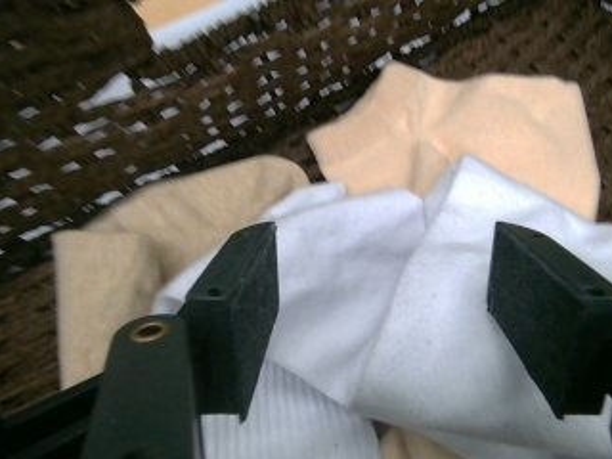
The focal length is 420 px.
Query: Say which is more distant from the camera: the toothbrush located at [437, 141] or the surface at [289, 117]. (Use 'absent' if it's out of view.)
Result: absent
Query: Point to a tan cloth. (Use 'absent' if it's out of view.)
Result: [115, 268]
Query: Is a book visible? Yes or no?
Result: no
